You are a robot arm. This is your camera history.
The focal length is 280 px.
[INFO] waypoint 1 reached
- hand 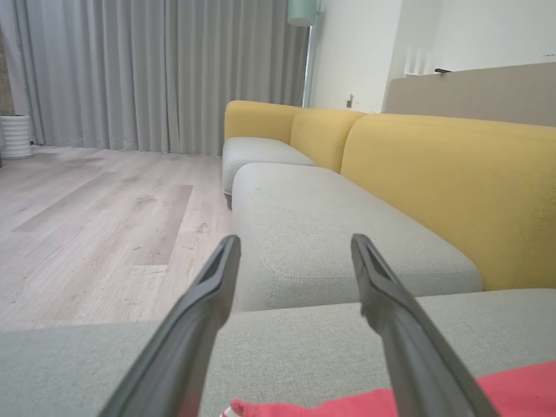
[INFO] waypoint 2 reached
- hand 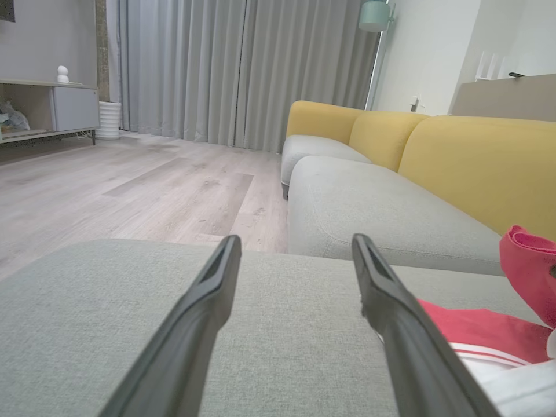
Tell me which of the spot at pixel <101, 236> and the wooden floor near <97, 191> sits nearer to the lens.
The spot at pixel <101, 236>.
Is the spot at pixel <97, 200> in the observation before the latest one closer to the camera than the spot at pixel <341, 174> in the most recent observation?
No.
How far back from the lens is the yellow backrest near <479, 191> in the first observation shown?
0.72 m.
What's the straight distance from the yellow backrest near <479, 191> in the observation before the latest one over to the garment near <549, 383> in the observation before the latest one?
0.56 m.
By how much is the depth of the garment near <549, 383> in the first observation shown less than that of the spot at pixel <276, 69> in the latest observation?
3.09 m.
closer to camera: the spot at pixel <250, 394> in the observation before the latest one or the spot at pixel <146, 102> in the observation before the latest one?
The spot at pixel <250, 394> in the observation before the latest one.
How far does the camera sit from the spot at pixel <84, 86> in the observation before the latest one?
3.05 m.
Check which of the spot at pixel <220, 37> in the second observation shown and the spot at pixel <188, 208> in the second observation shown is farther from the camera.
The spot at pixel <220, 37> in the second observation shown.
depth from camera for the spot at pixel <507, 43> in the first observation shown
1.22 m.
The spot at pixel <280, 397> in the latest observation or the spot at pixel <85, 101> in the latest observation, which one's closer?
The spot at pixel <280, 397> in the latest observation.
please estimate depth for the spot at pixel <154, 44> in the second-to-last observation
3.05 m.
